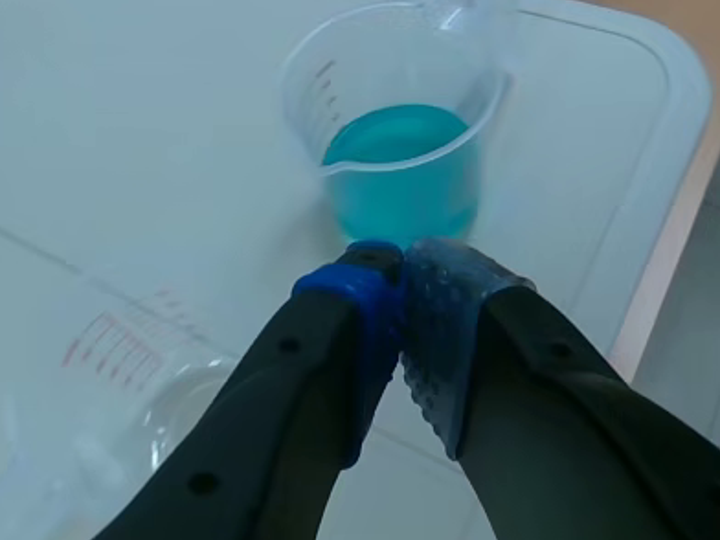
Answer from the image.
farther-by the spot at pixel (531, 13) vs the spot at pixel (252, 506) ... 14.0in
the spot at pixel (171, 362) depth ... 13.8in
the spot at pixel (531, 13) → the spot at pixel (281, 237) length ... 7.9in
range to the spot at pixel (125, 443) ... 13.1in
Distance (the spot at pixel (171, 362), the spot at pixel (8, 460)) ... 3.5in
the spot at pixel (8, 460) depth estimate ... 13.3in
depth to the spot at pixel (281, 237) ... 14.8in
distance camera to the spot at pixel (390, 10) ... 13.0in
